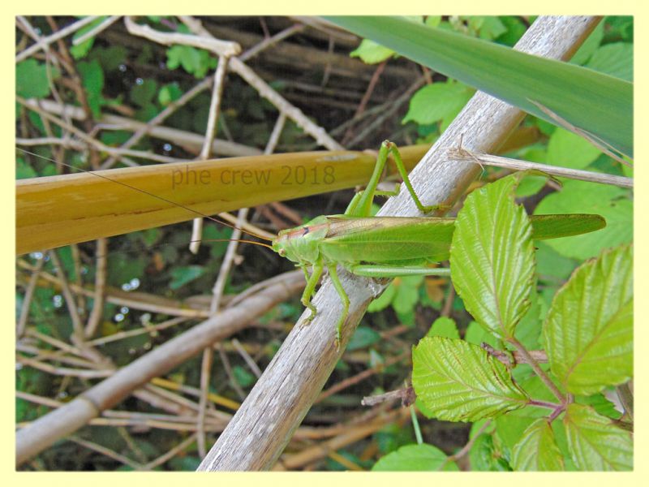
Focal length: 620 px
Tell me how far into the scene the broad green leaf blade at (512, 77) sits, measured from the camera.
about 9.3 cm
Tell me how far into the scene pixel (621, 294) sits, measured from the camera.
about 7.6 cm
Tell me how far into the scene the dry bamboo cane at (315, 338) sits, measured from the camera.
about 10.6 cm
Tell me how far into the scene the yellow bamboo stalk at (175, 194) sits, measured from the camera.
about 10.8 cm
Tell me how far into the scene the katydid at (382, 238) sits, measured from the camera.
about 12.7 cm
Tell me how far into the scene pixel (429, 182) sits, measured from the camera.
about 11.9 cm
